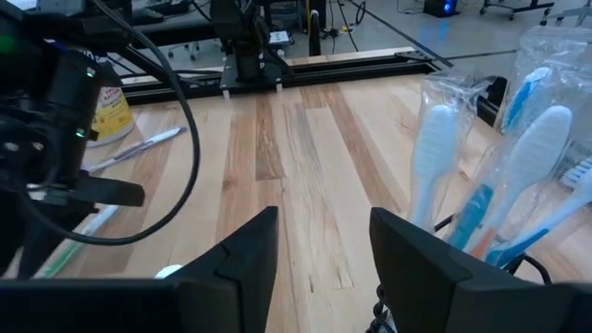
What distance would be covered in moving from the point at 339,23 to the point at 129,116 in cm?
423.0

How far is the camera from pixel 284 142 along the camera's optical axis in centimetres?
45.8

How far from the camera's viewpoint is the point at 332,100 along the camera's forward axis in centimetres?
56.1

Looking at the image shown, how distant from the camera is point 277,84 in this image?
0.602 meters

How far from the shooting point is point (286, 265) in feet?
0.944

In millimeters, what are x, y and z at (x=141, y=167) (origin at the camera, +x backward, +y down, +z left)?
(-431, 1, 223)

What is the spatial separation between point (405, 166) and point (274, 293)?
0.237m

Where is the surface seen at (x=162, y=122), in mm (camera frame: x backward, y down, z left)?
(-536, -80, 240)

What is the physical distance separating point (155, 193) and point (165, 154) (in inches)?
3.66

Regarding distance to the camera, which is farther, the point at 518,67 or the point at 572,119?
the point at 518,67

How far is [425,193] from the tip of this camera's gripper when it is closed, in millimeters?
51

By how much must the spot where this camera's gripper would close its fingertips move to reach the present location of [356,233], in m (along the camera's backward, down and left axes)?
(-0.203, 0.051, -0.052)

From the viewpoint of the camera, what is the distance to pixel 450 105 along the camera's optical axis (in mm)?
118

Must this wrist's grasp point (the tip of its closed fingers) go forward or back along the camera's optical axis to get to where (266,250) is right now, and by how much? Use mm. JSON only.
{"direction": "back", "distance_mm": 27}

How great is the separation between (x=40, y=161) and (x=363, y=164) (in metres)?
0.340

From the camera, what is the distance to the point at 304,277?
276 mm

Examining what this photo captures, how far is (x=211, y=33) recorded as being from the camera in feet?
3.023

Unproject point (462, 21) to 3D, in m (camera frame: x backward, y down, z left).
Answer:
(-3.956, -1.935, -2.221)

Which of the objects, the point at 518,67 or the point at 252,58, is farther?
the point at 252,58

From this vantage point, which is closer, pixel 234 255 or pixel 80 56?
pixel 234 255

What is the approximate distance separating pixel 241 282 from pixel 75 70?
0.304 metres

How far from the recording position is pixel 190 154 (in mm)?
449

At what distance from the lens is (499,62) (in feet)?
9.232

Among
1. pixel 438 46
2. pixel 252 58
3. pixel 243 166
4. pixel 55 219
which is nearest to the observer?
pixel 55 219

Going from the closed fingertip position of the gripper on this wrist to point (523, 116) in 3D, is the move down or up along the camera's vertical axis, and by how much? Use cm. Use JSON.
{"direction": "up", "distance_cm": 4.2}

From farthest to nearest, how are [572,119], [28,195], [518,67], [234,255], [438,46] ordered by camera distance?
1. [438,46]
2. [28,195]
3. [518,67]
4. [572,119]
5. [234,255]
